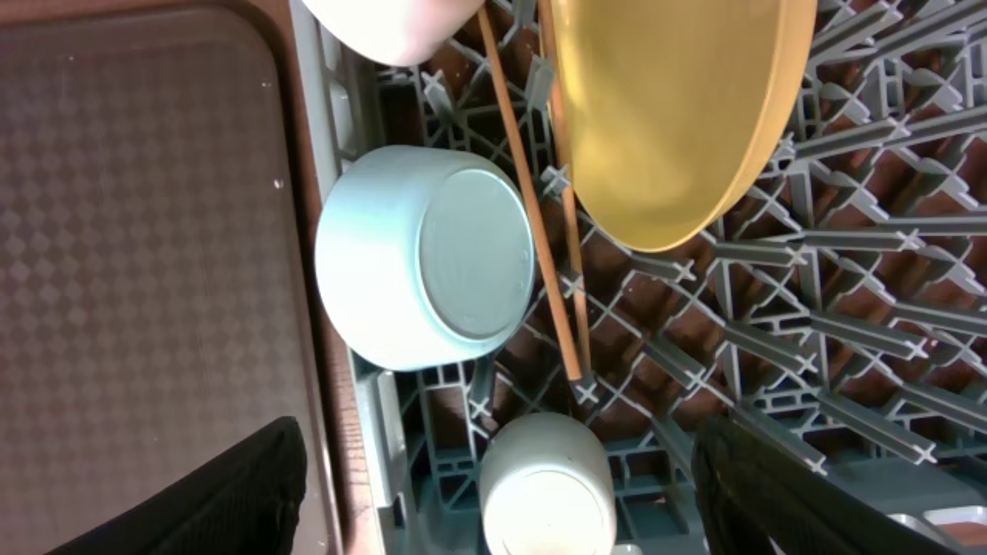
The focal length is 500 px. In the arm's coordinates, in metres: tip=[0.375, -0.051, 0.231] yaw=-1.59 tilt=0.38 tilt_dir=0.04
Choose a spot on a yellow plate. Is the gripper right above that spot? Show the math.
Yellow plate: at (680, 68)
Going straight down, the gripper lands at: (497, 332)
Gap right in the image ~ 0.076 m
Gap up in the image ~ 0.115 m
Image right, in the arm's axes = (cos(yaw), sin(yaw)) = (cos(-1.59), sin(-1.59)) = (-0.019, -1.000)
Image up, in the arm's axes = (-sin(yaw), cos(yaw)) = (1.000, -0.019)
Move = gap right * image right + gap up * image up = 0.076 * (-0.019, -1.000) + 0.115 * (1.000, -0.019) = (0.114, -0.078) m
Target = tip + move = (0.375, -0.051) + (0.114, -0.078) = (0.489, -0.129) m
Distance to move = sqrt(0.114**2 + (-0.078)**2) = 0.138 m
Lined up (within 0.02 m)? 0.138 >= 0.02, so no
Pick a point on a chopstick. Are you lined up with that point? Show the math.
Chopstick: at (566, 346)
Going straight down, the gripper lands at: (497, 332)
Gap right in the image ~ 0.033 m
Gap up in the image ~ -0.006 m
Image right, in the arm's axes = (cos(yaw), sin(yaw)) = (cos(-1.59), sin(-1.59)) = (-0.019, -1.000)
Image up, in the arm's axes = (-sin(yaw), cos(yaw)) = (1.000, -0.019)
Move = gap right * image right + gap up * image up = 0.033 * (-0.019, -1.000) + (-0.006) * (1.000, -0.019) = (-0.007, -0.033) m
Target = tip + move = (0.375, -0.051) + (-0.007, -0.033) = (0.368, -0.084) m
Distance to move = sqrt((-0.007)**2 + (-0.033)**2) = 0.034 m
Lined up (within 0.02 m)? 0.034 >= 0.02, so no
